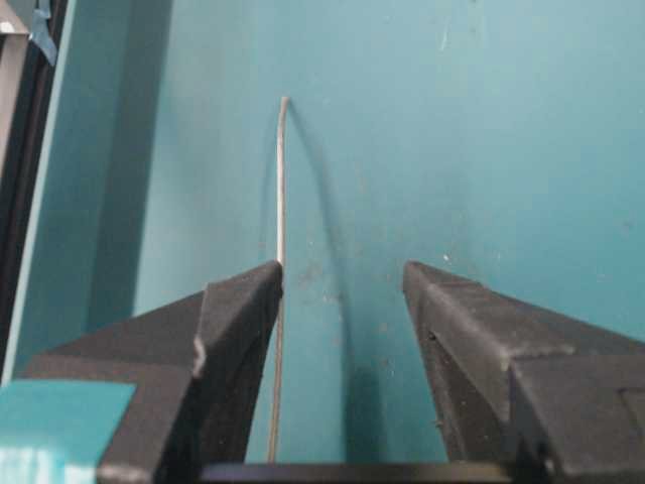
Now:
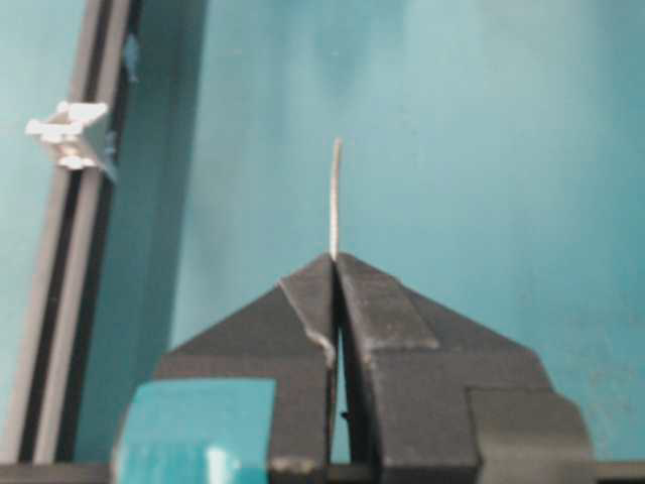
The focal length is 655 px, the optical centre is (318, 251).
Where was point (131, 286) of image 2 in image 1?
[83, 212]
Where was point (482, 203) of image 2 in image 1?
[568, 92]
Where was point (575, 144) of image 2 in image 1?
out of view
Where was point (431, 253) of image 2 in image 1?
[499, 162]
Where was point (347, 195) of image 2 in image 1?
[380, 83]
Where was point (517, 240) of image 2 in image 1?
[618, 143]
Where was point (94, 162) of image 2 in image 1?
[13, 28]
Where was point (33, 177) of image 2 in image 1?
out of view
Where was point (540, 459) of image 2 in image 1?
out of view
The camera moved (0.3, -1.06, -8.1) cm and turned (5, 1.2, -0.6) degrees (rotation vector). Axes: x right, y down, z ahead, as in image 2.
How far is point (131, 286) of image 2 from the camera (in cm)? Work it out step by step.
In image 1: (83, 212)
Lens distortion: small
Corrected for the turn = (83, 212) rotated by (-5, -1.2, 0.6) degrees = (68, 267)
Disparity in x = 68 − 131 = -63 px
Pixels from centre = 68 − 318 = -250 px
Depth = (focal length × move right − pixels from centre × move ahead) ÷ disparity = (655 × 0.3 − (-250) × (-8.1)) ÷ (-63) = (196.5 − 2025) ÷ (-63) = -1828.5 ÷ (-63) = 29.0 cm
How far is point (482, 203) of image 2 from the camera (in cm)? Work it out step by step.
In image 1: (568, 92)
Lens distortion: small
Corrected for the turn = (568, 92) rotated by (-5, -1.2, 0.6) degrees = (550, 155)
Disparity in x = 550 − 482 = 68 px
Pixels from centre = 550 − 318 = 232 px
Depth = (focal length × move right − pixels from centre × move ahead) ÷ disparity = (655 × 0.3 − 232 × (-8.1)) ÷ 68 = (196.5 − (-1879.2)) ÷ 68 = 2075.7 ÷ 68 = 30.5 cm
